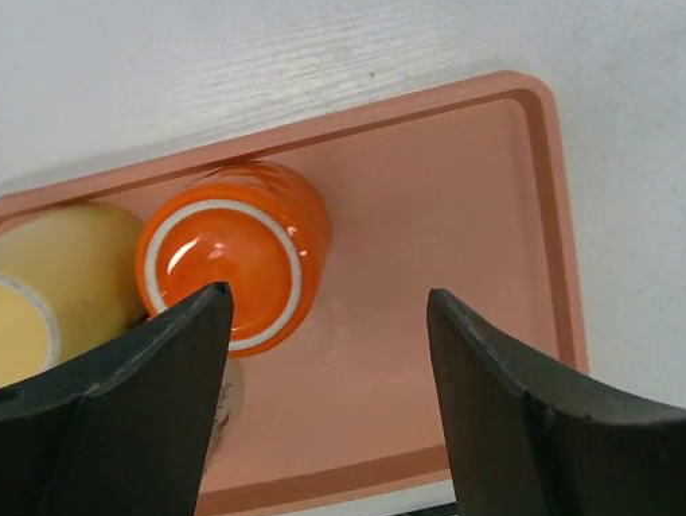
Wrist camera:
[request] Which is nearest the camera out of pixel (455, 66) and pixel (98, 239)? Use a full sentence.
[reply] Weighing pixel (455, 66) against pixel (98, 239) for camera distance, the nearer is pixel (98, 239).
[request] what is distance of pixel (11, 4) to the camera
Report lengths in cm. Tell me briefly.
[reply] The camera depth at pixel (11, 4) is 29.8 centimeters.
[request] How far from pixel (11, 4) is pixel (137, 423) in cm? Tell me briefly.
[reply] As the crow flies, pixel (137, 423) to pixel (11, 4) is 31.6 centimeters.
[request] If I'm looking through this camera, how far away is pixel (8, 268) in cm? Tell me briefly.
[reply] The camera sees pixel (8, 268) at a depth of 22.2 centimeters.
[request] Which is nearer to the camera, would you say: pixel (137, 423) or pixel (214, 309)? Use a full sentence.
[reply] Out of pixel (137, 423) and pixel (214, 309), closest to the camera is pixel (137, 423).
